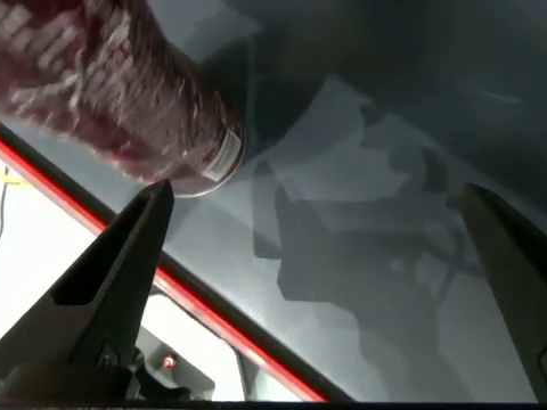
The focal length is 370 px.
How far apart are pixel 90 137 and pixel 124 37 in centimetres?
3.3

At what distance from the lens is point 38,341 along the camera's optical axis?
0.070 meters

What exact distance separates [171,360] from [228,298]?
908mm

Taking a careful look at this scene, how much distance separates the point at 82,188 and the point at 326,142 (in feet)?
0.498

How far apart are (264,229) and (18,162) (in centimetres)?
15.5

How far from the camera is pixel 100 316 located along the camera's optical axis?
0.254ft

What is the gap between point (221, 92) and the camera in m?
0.235

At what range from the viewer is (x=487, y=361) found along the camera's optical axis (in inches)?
7.79

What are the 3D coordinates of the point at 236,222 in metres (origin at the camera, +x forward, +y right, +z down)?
(0.225, -0.022, 0.011)

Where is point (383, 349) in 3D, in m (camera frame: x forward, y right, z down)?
(0.206, 0.062, 0.081)

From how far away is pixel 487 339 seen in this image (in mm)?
199

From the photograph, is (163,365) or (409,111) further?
(163,365)

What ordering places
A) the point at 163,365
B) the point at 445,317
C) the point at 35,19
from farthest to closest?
the point at 163,365
the point at 445,317
the point at 35,19

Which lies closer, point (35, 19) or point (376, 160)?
point (35, 19)

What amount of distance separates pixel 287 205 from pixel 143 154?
102 mm

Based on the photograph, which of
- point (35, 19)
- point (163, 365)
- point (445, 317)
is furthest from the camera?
point (163, 365)

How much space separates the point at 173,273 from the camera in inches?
8.93

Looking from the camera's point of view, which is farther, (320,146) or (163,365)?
(163,365)

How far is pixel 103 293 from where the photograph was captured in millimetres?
80

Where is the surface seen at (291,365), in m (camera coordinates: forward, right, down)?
(0.212, 0.010, 0.091)

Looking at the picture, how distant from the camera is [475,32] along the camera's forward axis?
22.3 centimetres

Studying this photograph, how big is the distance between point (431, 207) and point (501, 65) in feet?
0.324

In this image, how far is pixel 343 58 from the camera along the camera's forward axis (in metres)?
0.230
